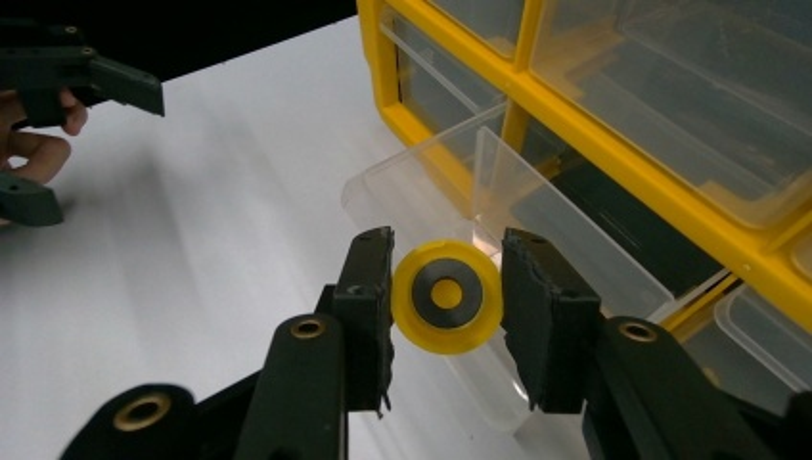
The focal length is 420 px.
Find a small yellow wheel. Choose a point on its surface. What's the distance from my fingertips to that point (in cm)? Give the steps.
Where the fingertips would meet: pixel (438, 254), depth: about 11.2 cm
Small yellow wheel: pixel (447, 282), depth: about 8.7 cm
Forward = object depth - fingertip depth = 8.7 - 11.2 = -2.5 cm
Right of the fingertips: about 0.0 cm
Down from the fingertips: about 0.4 cm
Total distance = sqrt(forward^2 + right^2 + down^2) = sqrt((-2.5)^2 + 0.0^2 + 0.4^2) = 2.5 cm
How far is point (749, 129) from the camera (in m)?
0.13
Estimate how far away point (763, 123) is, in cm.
12.4
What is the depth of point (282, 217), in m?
0.31
